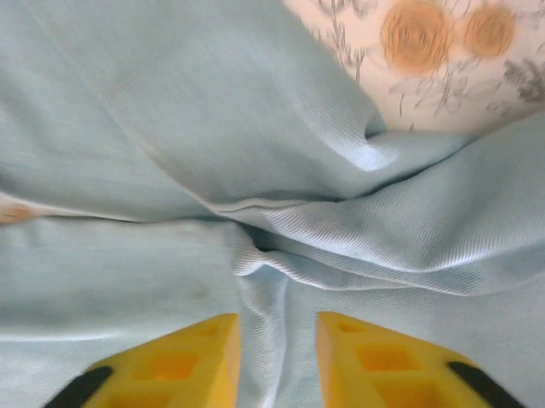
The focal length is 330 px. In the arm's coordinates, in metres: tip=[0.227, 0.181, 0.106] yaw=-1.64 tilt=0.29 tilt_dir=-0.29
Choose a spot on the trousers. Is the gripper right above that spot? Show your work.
Trousers: pixel (170, 110)
Where the gripper would land: (265, 241)
Gap right in the picture ≈ -0.048 m
Gap up in the picture ≈ 0.072 m
Picture right, in the arm's axes = (cos(yaw), sin(yaw)) = (cos(-1.64), sin(-1.64)) = (-0.069, -0.998)
Picture up, in the arm's axes = (-sin(yaw), cos(yaw)) = (0.998, -0.069)
Move = gap right · picture right + gap up · picture up = -0.048 · (-0.069, -0.998) + 0.072 · (0.998, -0.069) = (0.075, 0.043) m
Goal = tip + move = (0.227, 0.181) + (0.075, 0.043) = (0.302, 0.224) m
Length of the move = √(0.075² + 0.043²) = 0.086 m
Lined up (within 0.02 m)? 0.086 ≥ 0.02, so no
